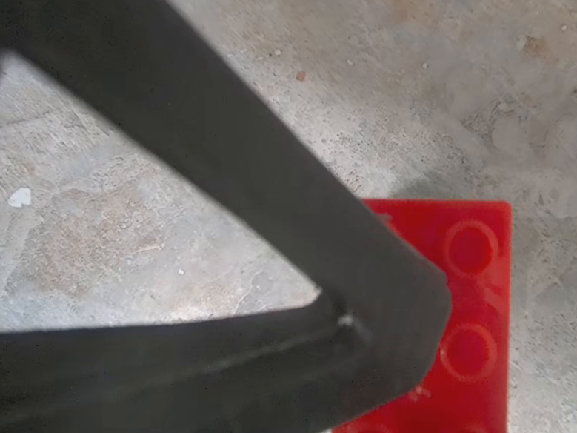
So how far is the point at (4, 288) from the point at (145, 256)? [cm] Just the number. 5.8
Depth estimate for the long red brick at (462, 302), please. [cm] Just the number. 8.2
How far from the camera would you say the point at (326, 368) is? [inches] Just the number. 2.8
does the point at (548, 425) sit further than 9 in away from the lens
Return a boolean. False
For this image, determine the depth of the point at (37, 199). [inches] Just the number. 8.8
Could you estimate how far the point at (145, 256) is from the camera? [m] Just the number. 0.213
